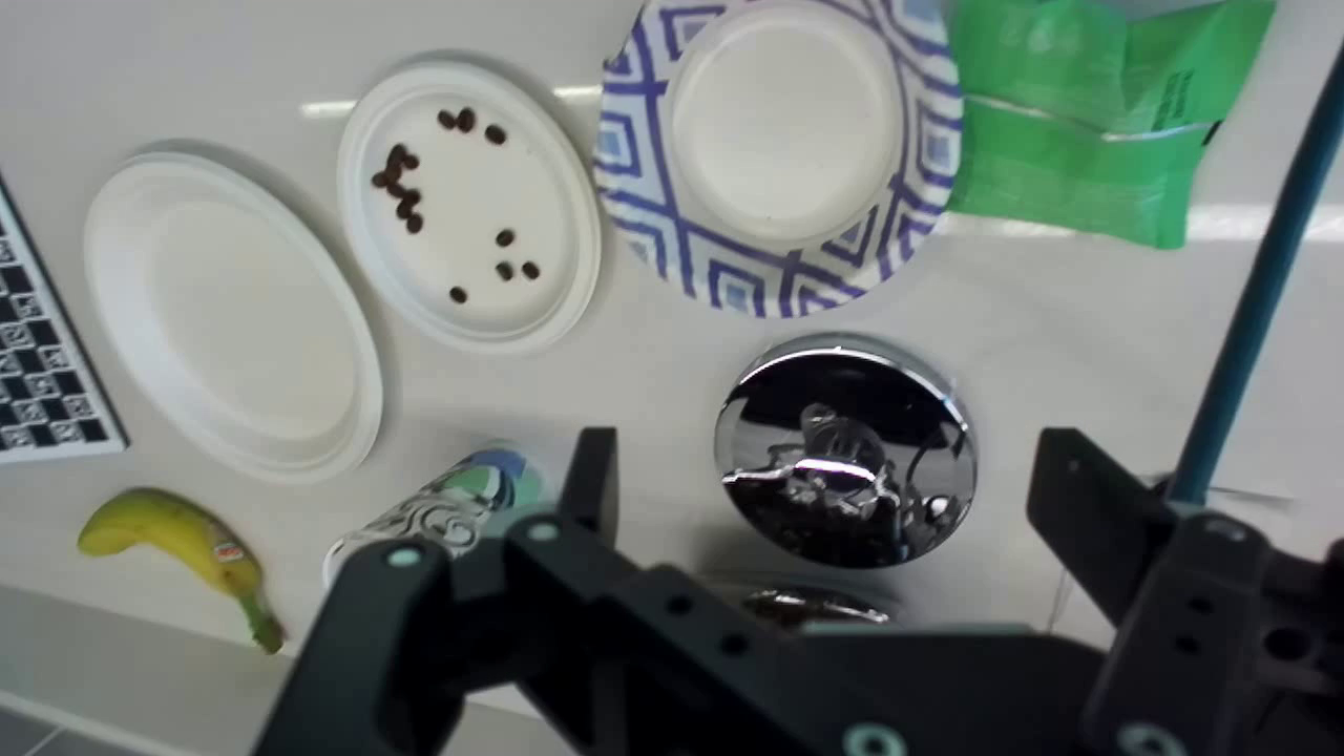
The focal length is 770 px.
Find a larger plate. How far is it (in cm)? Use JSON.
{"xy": [240, 306], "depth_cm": 49.3}
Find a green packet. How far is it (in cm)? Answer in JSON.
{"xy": [1112, 117], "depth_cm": 26.8}
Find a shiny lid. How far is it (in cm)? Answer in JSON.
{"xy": [844, 461], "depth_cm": 37.7}
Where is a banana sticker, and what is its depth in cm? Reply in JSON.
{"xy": [228, 551], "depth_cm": 58.5}
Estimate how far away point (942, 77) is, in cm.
27.1
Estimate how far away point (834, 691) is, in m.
0.074
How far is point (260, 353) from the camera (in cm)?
50.4
